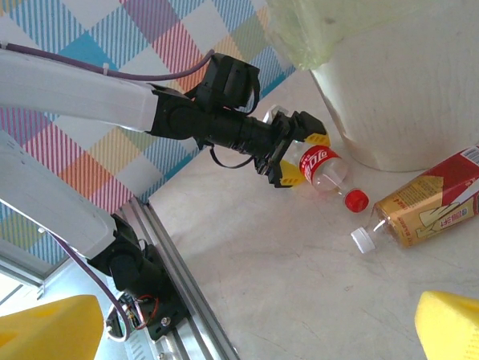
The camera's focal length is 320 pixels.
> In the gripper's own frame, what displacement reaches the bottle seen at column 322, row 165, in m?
0.101 m to the right, 0.104 m down, 0.376 m forward
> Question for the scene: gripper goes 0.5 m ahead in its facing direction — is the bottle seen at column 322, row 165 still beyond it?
Nope
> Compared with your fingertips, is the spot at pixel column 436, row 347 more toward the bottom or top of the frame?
Bottom
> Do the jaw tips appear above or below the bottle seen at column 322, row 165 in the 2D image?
Below
